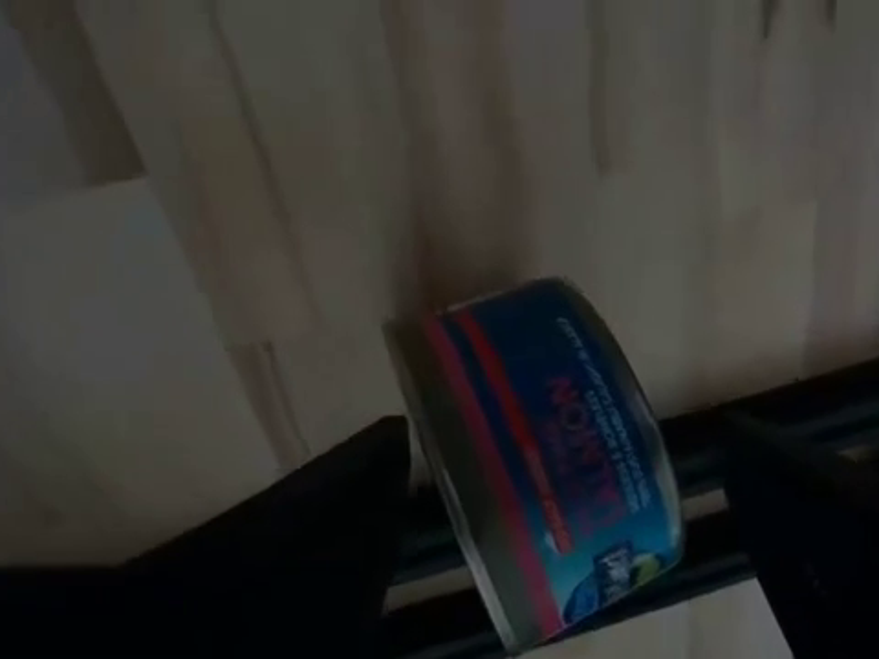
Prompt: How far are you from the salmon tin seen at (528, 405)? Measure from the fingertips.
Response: About 0.9 cm straight-line.

